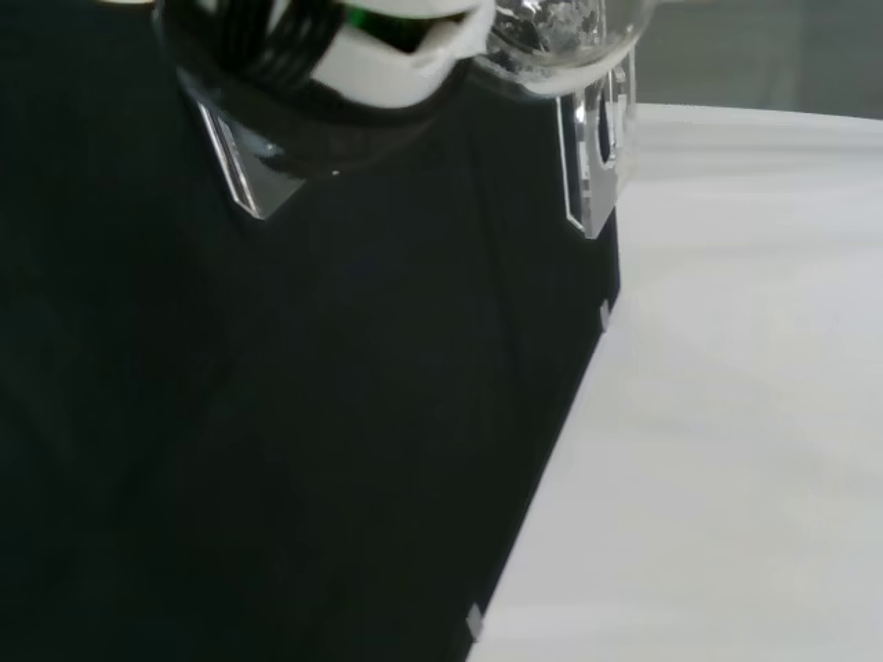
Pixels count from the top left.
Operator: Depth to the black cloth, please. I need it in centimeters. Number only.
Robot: 52.9
